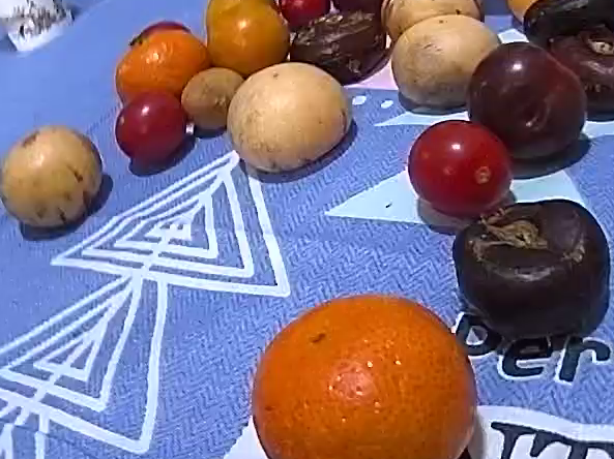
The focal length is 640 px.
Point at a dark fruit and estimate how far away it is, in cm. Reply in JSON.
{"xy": [534, 268], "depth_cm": 14.6}
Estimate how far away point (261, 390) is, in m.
0.127
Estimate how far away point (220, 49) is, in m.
0.259
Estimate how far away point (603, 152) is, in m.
0.197
